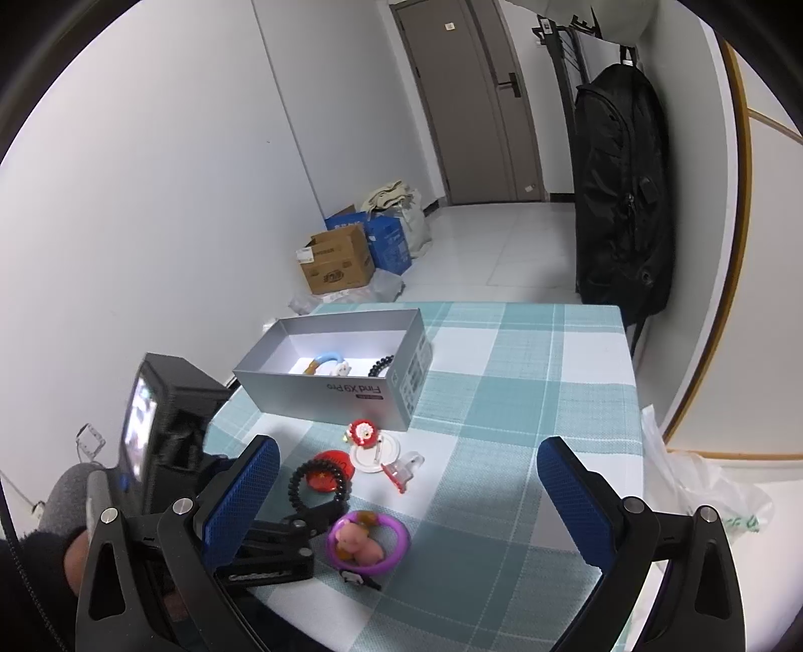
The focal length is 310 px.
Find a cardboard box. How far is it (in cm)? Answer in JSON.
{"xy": [336, 261], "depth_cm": 118.7}
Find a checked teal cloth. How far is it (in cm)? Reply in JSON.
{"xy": [492, 574], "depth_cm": 14.4}
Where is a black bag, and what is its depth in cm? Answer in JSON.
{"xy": [626, 231], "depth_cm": 34.6}
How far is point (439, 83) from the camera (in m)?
1.778
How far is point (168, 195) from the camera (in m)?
0.702
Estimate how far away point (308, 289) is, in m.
1.344
